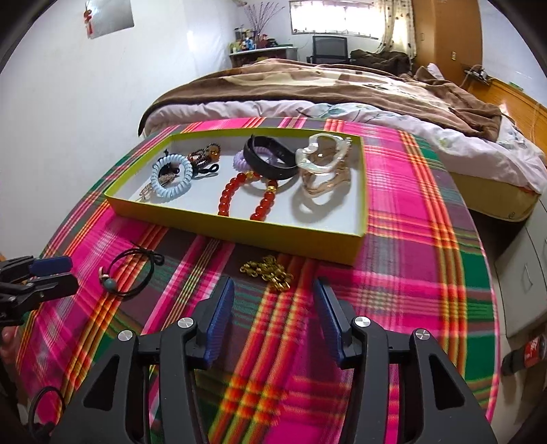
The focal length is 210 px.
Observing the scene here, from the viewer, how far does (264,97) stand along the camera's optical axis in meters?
0.623

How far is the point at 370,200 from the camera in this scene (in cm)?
18.5

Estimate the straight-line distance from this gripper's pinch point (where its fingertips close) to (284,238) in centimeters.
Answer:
3.3

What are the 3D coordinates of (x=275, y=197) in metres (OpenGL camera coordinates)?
(0.003, 0.028, -0.188)

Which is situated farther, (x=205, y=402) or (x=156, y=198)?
(x=156, y=198)

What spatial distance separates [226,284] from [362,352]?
0.078 metres

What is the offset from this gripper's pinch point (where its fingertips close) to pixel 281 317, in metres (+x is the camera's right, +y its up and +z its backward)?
(0.005, -0.019, 0.005)

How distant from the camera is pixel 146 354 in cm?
6.1

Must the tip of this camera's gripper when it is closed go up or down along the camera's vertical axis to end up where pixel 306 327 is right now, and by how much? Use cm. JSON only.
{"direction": "down", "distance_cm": 2.3}

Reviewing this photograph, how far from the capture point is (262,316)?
0.412 ft

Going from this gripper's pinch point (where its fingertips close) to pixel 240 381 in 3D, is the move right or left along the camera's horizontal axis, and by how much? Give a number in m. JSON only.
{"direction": "left", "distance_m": 0.019}

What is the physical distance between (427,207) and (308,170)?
5.15 inches

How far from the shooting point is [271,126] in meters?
0.326

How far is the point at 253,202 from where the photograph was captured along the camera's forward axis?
0.194 metres

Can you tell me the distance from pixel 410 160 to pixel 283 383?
0.951 ft

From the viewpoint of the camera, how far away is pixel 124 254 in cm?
16.3

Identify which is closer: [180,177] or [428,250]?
[428,250]

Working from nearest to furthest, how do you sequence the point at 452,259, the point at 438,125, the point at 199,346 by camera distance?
the point at 199,346 → the point at 452,259 → the point at 438,125

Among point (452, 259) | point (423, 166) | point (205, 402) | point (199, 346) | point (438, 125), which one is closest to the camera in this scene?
point (199, 346)

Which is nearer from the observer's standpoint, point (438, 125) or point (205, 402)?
point (205, 402)

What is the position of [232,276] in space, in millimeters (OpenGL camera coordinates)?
(-28, -34, -148)

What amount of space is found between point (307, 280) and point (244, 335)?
0.056 metres

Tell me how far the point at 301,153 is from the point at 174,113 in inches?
28.57

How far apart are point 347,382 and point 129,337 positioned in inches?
4.44

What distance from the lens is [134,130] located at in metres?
1.184

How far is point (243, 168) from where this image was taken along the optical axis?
229mm

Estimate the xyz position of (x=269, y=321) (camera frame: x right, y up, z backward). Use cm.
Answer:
(-0.2, -5.8, -12.3)
